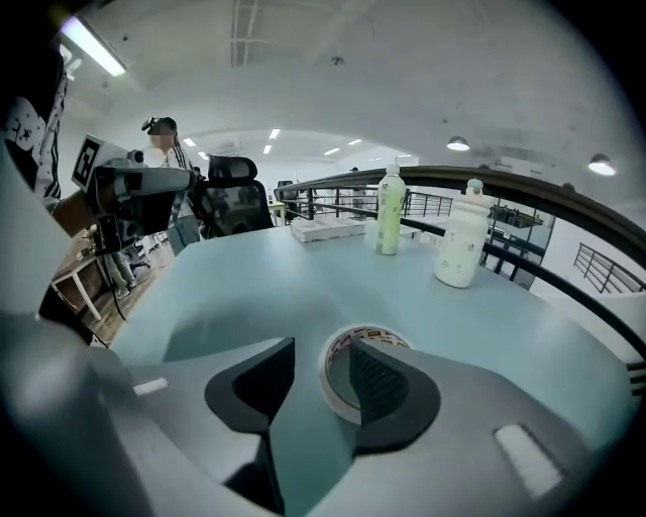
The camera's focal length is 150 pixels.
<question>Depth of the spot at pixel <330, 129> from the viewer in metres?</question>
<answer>2.56</answer>
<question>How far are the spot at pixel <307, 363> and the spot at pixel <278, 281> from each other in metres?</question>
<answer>0.18</answer>
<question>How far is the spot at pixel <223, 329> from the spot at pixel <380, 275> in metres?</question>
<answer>0.28</answer>
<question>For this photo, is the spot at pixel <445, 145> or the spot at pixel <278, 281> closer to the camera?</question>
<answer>spot at pixel <278, 281></answer>
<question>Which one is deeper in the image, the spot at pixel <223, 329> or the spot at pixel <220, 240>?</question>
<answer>spot at pixel <220, 240></answer>
